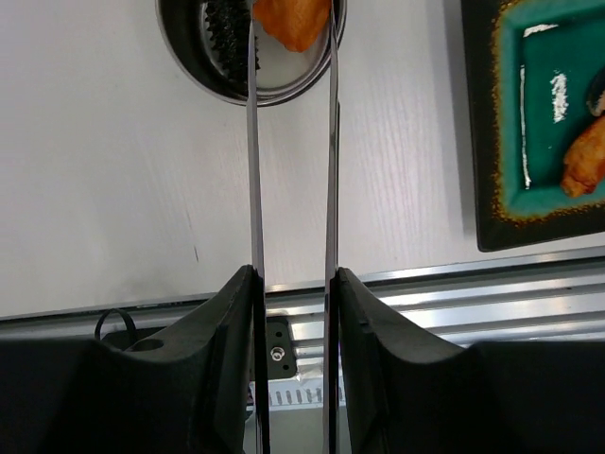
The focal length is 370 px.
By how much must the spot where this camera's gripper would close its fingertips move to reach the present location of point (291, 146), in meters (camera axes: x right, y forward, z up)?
(-0.008, 0.163, 0.091)

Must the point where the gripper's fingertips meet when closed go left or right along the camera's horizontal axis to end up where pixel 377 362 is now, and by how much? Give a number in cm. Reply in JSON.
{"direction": "right", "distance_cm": 1.7}

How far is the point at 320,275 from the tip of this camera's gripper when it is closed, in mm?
203

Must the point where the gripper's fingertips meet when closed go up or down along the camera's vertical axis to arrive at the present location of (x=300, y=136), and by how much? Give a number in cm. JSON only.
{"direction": "up", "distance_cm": 9.8}

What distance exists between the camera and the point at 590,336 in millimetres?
354

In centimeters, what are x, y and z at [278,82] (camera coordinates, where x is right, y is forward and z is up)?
(-2.0, 29.3, 11.8)

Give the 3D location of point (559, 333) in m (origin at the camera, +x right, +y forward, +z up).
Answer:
(0.249, 0.355, -0.100)

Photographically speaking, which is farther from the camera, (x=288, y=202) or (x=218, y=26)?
(x=288, y=202)

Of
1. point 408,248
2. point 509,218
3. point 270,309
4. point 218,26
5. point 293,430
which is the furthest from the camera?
point 293,430

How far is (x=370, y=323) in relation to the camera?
91mm

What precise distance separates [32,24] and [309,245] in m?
0.29

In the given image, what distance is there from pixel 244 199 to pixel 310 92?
0.352 ft

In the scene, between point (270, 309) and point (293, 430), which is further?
point (293, 430)

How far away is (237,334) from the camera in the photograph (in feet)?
0.31

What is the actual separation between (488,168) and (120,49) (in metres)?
0.31

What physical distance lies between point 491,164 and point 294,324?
0.23m

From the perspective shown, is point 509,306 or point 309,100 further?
point 509,306

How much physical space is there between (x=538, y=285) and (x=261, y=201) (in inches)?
10.58

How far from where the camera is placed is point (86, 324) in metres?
0.38

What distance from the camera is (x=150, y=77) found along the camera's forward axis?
30.0 centimetres

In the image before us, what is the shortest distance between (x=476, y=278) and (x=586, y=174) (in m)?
0.12

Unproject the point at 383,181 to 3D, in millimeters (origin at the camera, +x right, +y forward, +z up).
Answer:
(68, 317, 42)

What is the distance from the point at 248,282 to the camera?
0.13 metres

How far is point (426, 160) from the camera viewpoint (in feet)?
1.01

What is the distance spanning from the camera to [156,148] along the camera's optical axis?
1.048 feet

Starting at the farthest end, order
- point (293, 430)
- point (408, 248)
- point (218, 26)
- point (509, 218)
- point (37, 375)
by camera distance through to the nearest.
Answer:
point (293, 430) → point (408, 248) → point (509, 218) → point (218, 26) → point (37, 375)

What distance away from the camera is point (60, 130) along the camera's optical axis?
31.9 cm
